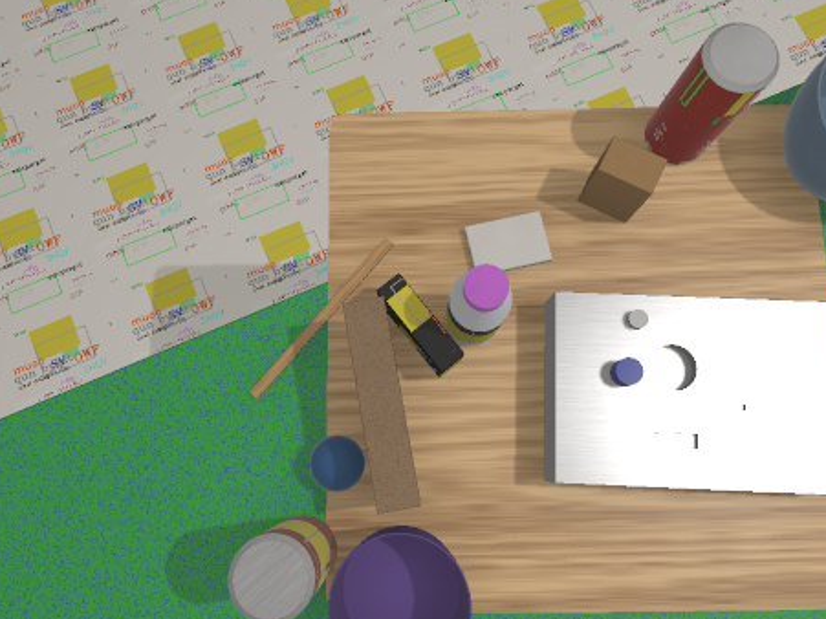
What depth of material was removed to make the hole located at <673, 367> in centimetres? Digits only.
1.2
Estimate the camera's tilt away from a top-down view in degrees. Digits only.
11
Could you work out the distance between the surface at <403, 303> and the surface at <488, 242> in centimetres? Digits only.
10.2
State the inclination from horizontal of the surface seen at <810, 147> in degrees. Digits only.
86
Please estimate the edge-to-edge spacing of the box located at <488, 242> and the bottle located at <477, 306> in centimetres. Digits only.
1.4
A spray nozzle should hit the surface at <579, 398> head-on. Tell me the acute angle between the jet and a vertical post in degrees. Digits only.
0
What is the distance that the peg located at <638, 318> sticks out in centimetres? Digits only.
0.7
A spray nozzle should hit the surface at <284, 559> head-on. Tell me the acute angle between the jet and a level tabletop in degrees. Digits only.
90
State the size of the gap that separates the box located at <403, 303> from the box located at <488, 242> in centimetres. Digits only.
5.4
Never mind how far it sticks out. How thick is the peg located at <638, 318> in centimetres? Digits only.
1.4
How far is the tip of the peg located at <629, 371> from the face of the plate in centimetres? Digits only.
1.6
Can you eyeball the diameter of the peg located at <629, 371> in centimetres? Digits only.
2.0
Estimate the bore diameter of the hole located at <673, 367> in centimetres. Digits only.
3.5
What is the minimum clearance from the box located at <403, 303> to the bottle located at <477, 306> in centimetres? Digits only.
0.7
